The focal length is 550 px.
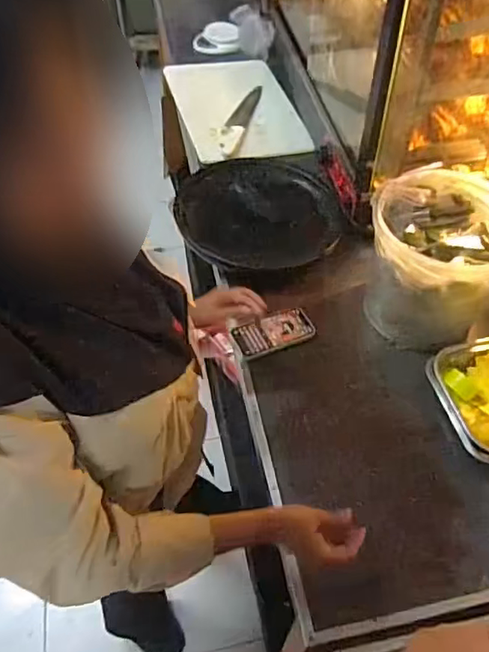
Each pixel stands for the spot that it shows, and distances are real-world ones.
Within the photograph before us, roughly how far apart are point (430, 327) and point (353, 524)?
1.351 feet

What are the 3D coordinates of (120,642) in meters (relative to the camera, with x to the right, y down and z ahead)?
(-0.321, 0.834, 1.403)

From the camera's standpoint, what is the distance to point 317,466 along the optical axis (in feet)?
2.742

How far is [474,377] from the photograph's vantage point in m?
0.915

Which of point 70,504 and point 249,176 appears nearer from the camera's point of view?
point 70,504

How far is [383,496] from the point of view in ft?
2.702

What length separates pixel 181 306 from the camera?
697mm

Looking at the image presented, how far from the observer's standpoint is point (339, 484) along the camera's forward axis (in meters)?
0.825

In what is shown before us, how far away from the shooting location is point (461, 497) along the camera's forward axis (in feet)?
2.690

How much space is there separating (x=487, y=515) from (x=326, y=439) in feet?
0.883

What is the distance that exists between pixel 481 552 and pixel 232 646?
0.895 meters

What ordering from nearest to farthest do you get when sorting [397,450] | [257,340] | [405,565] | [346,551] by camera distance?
[346,551] < [405,565] < [397,450] < [257,340]

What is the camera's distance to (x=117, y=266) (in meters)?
0.614

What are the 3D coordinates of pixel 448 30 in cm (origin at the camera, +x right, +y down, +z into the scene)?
(33.0, -47.0, 89.2)

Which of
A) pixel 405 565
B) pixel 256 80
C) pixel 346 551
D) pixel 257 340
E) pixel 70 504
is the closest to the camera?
pixel 70 504

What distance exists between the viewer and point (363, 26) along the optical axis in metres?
1.011

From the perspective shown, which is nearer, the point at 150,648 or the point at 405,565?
the point at 405,565

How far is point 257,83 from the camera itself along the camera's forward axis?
1.532 metres

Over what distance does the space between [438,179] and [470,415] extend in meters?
0.406

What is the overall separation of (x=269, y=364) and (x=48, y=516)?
1.615ft

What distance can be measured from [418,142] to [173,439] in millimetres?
734

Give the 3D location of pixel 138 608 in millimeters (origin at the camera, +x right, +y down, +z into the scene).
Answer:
(-266, 728, 1371)

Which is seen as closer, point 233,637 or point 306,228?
point 306,228
